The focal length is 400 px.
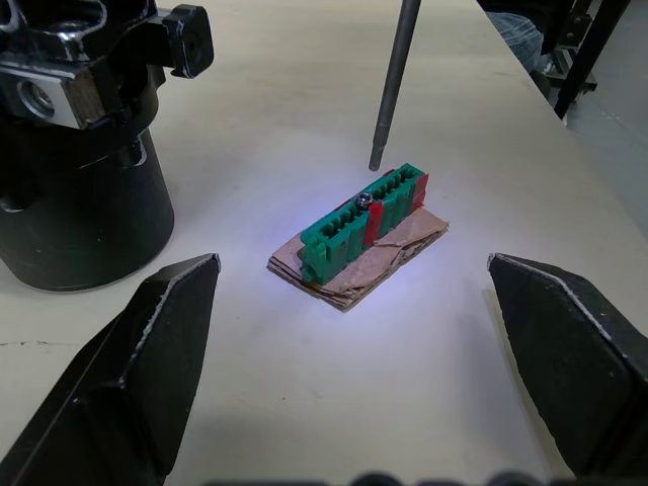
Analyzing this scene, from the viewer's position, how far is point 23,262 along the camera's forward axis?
0.318ft

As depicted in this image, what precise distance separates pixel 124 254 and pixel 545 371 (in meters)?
0.10

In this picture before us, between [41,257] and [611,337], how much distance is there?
119 mm

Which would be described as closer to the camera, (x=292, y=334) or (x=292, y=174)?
(x=292, y=334)

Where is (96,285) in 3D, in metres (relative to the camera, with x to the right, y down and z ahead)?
(-0.061, 0.012, 0.107)

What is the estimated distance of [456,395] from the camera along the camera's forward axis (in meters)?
0.09

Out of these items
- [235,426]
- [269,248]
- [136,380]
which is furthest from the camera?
[269,248]

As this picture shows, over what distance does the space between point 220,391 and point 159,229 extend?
50 millimetres

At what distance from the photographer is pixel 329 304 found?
0.353 ft

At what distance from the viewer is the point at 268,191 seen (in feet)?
0.45

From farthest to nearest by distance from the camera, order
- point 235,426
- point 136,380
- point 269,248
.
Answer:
point 269,248
point 235,426
point 136,380

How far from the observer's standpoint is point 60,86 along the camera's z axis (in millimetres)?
62

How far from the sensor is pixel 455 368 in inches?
3.75

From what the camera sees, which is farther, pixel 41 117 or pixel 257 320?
pixel 257 320

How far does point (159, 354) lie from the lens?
2.58 inches

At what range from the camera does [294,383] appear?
3.62 inches

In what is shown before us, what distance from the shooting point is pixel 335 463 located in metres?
0.08

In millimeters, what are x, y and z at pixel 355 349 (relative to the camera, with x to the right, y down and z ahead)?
(8, 27, 98)

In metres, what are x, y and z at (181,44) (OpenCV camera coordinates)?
(-0.027, -0.038, 0.077)

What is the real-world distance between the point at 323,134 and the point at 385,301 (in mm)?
83

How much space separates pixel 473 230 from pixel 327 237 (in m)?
0.05

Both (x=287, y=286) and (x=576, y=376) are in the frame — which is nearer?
(x=576, y=376)

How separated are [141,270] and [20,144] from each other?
0.05 metres
